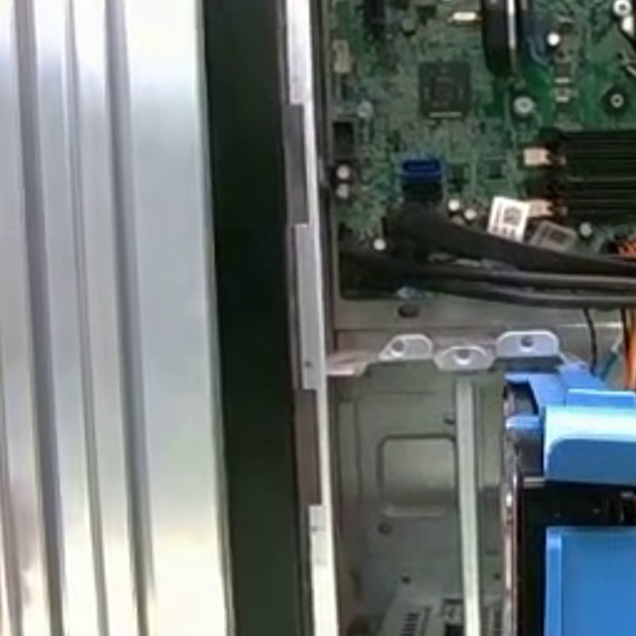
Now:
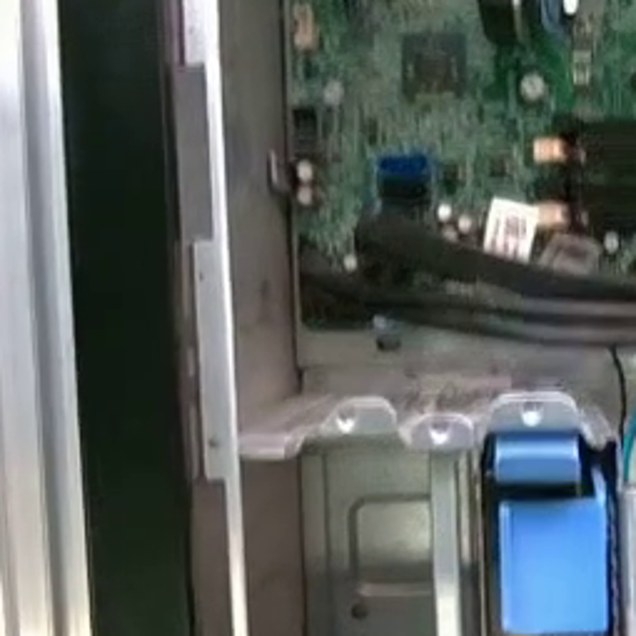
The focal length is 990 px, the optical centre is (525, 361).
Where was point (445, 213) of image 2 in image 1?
[454, 205]
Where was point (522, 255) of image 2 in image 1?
[517, 238]
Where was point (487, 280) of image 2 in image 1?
[491, 257]
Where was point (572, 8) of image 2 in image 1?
[555, 43]
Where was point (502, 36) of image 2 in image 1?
[500, 68]
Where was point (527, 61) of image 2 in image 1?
[519, 85]
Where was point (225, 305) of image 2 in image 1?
[317, 268]
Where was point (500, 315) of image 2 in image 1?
[500, 284]
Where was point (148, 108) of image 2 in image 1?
[267, 134]
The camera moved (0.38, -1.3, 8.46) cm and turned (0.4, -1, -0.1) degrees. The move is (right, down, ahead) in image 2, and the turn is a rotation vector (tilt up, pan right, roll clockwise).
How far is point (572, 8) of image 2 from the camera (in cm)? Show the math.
Match in image 1: (555, 43)
Lens distortion: small
Corrected for the turn = (555, 43) rotated by (-0.4, 1, 0.1) degrees = (573, 50)
Disparity in y = 50 - 8 = 42 px
Pixels from centre = 50 - 361 = -311 px
Depth = (focal length * move down - pixels from centre * move ahead) / disparity = (990 * (-1.3) - (-311) * 8.46) / 42 = (-1287 - (-2631.06)) / 42 = 1344.06 / 42 = 32.0 cm
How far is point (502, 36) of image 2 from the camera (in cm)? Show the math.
Match in image 1: (500, 68)
Lens distortion: small
Corrected for the turn = (500, 68) rotated by (-0.4, 1, 0.1) degrees = (518, 76)
Disparity in y = 76 - 36 = 40 px
Pixels from centre = 76 - 361 = -285 px
Depth = (focal length * move down - pixels from centre * move ahead) / disparity = (990 * (-1.3) - (-285) * 8.46) / 40 = (-1287 - (-2411.1)) / 40 = 1124.1 / 40 = 28.1 cm
